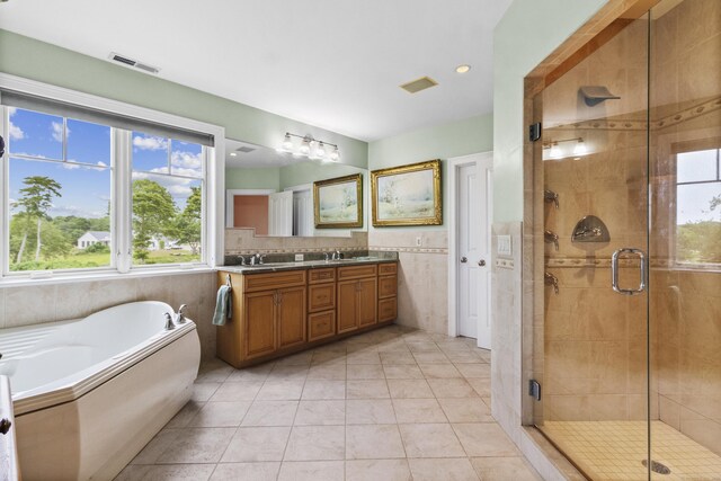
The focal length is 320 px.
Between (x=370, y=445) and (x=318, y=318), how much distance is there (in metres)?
1.67

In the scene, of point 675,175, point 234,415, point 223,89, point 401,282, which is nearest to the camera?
point 675,175

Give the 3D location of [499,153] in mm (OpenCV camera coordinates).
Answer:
(901, -562, 2078)

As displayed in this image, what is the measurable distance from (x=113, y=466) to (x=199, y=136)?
8.48 feet

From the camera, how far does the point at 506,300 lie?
196cm

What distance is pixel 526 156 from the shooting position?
180 cm

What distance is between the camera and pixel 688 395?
1.80m

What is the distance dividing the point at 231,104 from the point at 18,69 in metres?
1.48

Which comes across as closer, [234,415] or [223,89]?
[234,415]

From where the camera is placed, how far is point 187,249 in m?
3.08

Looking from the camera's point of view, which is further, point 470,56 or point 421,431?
point 470,56

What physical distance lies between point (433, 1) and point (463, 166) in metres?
2.11

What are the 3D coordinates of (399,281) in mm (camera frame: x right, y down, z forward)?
(520, 542, 4293)

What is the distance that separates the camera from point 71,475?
131 cm

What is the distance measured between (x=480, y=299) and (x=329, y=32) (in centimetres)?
293

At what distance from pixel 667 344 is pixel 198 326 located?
350cm

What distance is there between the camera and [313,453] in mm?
1748

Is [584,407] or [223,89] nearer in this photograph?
[584,407]

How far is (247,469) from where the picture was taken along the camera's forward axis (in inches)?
64.2

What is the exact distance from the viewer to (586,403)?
2051 mm

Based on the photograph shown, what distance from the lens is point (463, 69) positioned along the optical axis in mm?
2631

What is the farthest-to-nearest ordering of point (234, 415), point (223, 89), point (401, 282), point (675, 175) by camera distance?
point (401, 282)
point (223, 89)
point (234, 415)
point (675, 175)

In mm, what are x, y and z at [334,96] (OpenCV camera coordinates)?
(-259, -1410, 3139)
